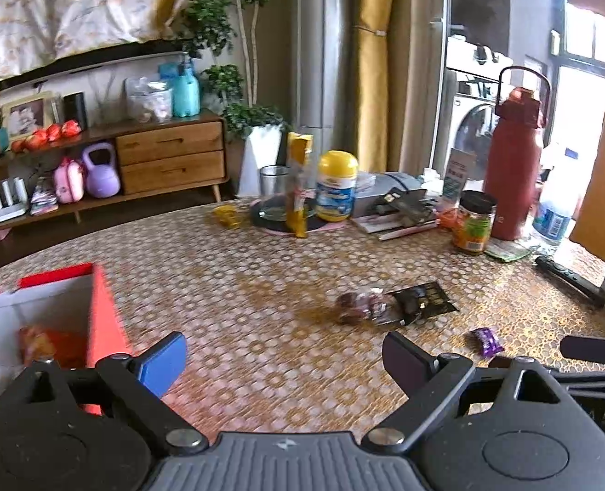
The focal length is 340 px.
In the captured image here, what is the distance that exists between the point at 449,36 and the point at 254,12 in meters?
0.936

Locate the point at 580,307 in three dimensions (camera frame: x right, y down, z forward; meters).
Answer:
(0.412, 0.087, 0.380)

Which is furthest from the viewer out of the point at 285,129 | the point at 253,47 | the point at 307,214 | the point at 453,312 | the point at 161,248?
the point at 285,129

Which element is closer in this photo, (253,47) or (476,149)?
(253,47)

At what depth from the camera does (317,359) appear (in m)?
0.320

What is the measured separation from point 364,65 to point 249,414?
155.5 cm

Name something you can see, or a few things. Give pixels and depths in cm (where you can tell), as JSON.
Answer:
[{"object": "red box", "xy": [103, 316]}, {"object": "small purple sweet", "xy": [488, 341], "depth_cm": 32.5}, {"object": "sideboard", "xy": [170, 159], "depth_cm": 147.1}, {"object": "black packet", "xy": [423, 300], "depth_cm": 35.8}]

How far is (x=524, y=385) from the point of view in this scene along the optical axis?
0.078 meters

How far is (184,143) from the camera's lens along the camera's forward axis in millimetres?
1465

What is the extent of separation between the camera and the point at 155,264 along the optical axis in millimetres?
449

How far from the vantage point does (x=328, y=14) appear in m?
1.349

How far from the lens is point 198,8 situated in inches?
48.70

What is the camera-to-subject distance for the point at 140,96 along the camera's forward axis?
4.423 feet

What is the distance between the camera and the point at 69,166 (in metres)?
1.307

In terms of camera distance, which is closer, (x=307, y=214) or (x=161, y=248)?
(x=161, y=248)

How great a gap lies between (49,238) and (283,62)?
4.892 ft

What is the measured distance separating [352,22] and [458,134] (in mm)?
790

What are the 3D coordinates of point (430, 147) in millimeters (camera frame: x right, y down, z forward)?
(612, -466, 1519)
